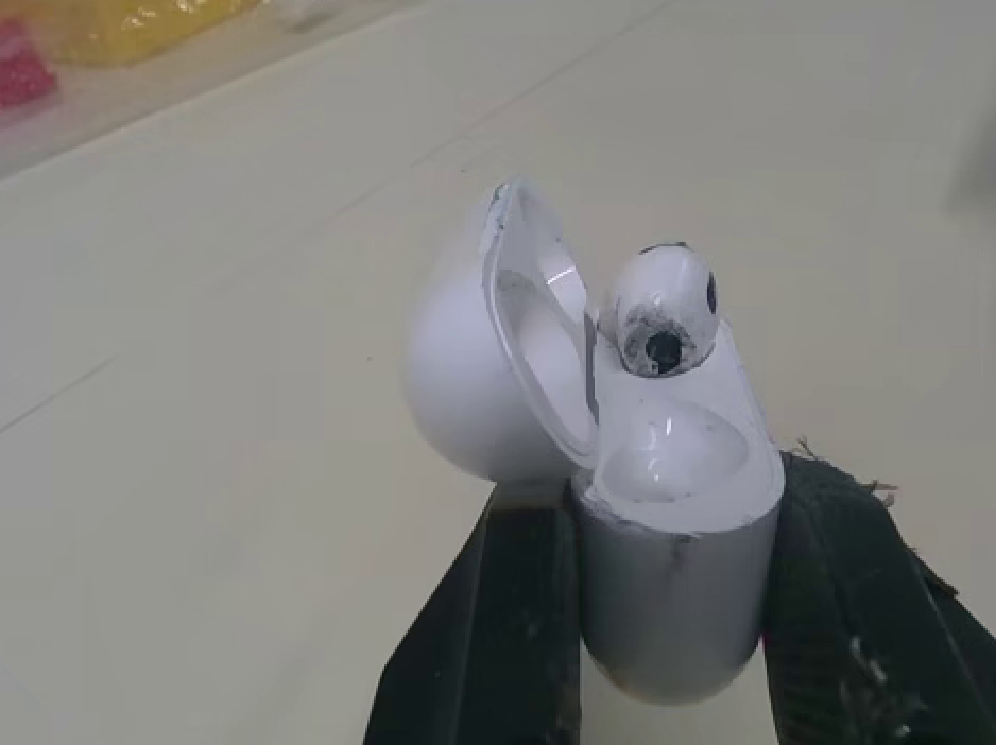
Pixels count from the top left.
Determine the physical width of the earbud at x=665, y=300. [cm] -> Approximately 1.2 cm
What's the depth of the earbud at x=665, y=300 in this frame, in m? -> Approximately 0.089 m
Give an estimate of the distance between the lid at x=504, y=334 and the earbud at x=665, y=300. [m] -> Approximately 0.023 m
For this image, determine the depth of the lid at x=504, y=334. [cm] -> Approximately 7.2 cm
